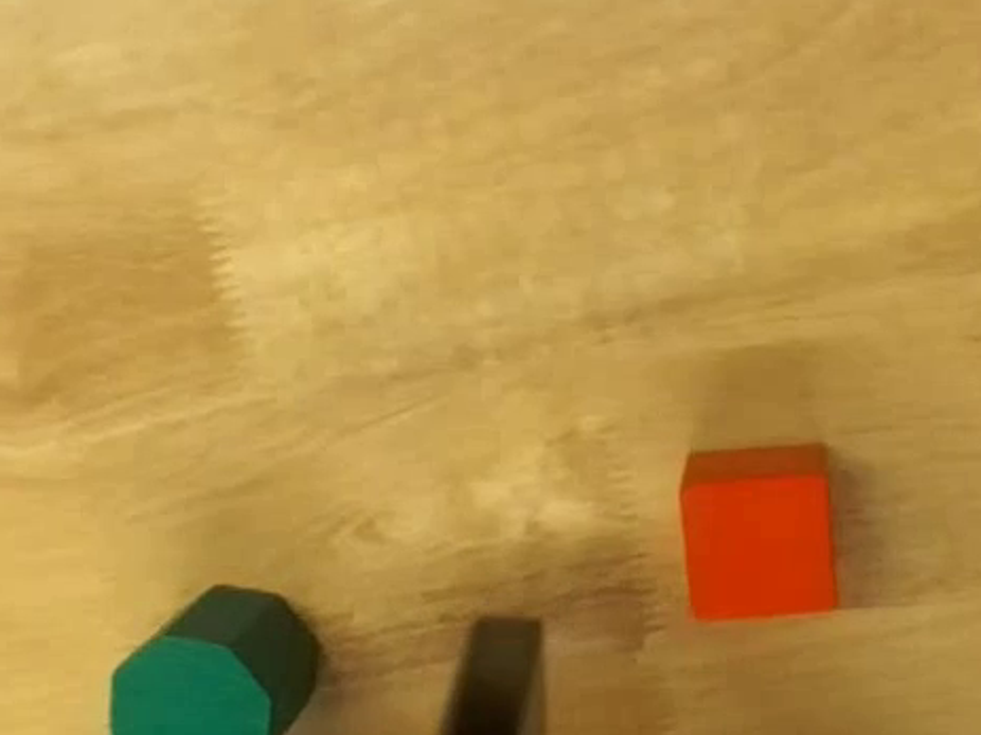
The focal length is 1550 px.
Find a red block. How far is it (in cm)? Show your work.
Pixel: (759, 532)
Edge pixels: (683, 537), (829, 527)
Span in the image = sqrt((829 - 683)^2 + (537 - 527)^2) = 146 px
Physical span: about 3.2 cm
Distance = focal length * physical span / span in the image = 1550 * 3.2 / 146 = 34.0 cm
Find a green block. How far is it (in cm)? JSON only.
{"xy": [195, 708], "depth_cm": 35.3}
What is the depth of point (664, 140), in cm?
34.7
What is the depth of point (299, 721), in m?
0.394
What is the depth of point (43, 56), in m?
0.354
